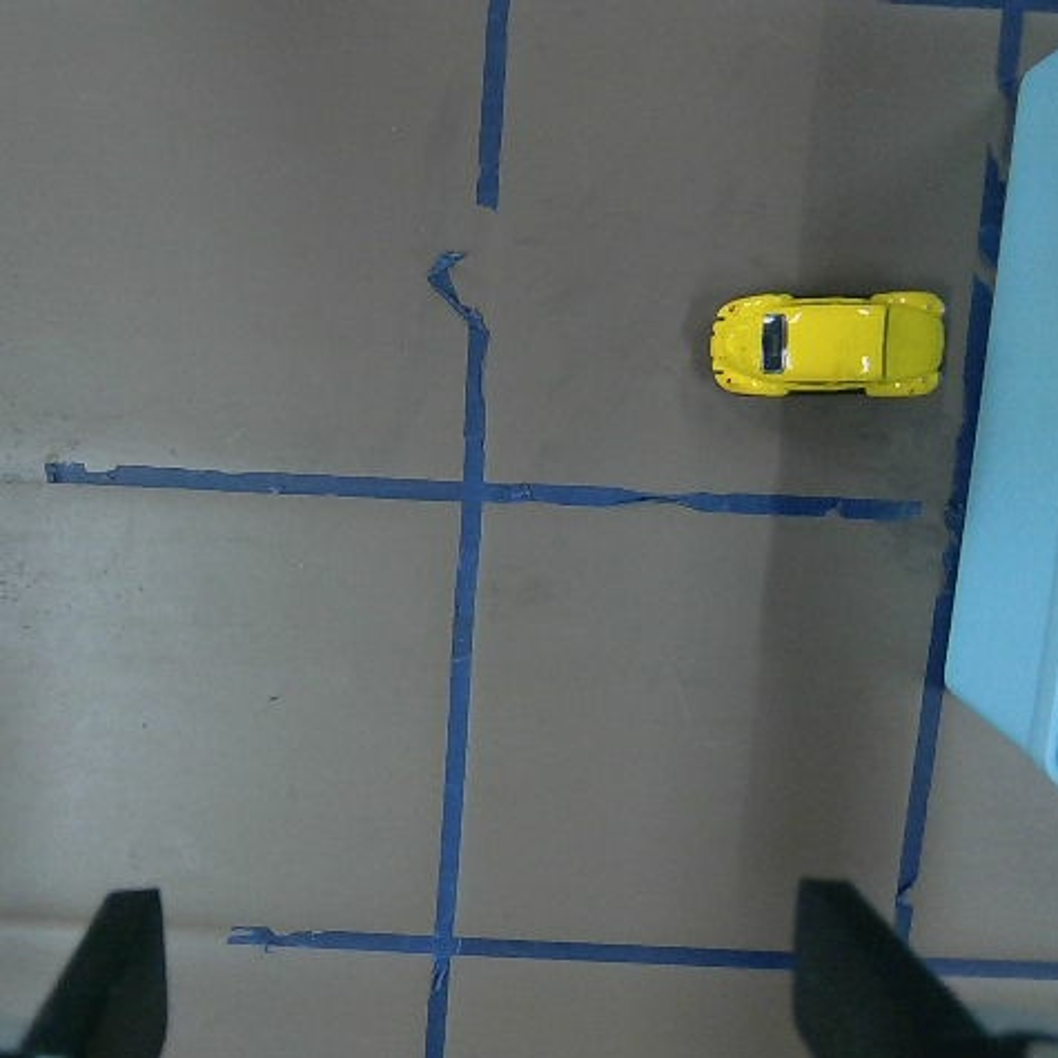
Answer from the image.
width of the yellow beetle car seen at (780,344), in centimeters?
4.1 cm

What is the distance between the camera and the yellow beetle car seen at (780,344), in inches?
18.3 in

